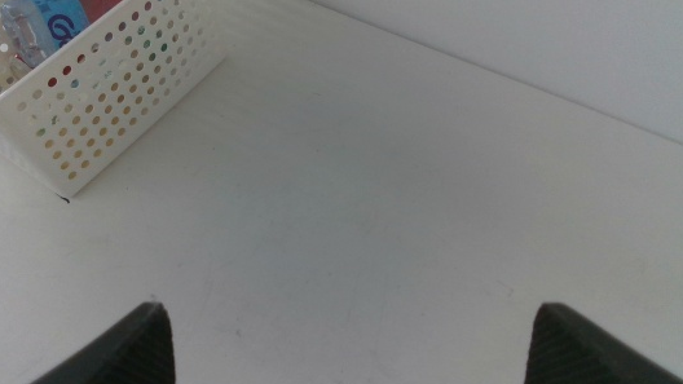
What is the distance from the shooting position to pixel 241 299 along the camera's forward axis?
18.64 inches

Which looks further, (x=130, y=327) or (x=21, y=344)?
(x=21, y=344)

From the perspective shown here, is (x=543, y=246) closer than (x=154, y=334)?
No

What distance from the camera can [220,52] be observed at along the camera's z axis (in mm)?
629

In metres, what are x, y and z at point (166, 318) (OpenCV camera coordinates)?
(-0.034, 0.025, 0.113)

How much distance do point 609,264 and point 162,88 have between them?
433mm

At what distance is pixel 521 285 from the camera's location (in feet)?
1.55

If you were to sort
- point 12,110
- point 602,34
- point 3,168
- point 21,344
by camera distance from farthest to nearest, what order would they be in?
1. point 3,168
2. point 602,34
3. point 21,344
4. point 12,110

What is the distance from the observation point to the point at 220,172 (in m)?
0.55

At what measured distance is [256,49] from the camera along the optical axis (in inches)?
25.45

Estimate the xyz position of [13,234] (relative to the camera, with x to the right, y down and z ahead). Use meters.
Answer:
(-0.297, 0.039, 0.517)

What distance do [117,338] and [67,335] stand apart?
0.42m

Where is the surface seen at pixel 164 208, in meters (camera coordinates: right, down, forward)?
(-0.162, 0.015, 0.528)

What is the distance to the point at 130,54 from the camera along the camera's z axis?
0.51 metres

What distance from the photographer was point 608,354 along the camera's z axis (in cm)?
9.5

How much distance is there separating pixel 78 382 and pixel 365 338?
1.256 ft

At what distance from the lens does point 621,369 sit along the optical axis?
91 mm

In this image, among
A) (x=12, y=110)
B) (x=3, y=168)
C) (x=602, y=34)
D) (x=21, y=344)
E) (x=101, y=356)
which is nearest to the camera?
(x=101, y=356)

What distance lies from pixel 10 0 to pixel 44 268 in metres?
0.28

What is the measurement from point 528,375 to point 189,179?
1.528ft

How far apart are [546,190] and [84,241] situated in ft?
1.34

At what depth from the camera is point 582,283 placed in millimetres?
472

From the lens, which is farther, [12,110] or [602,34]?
[602,34]
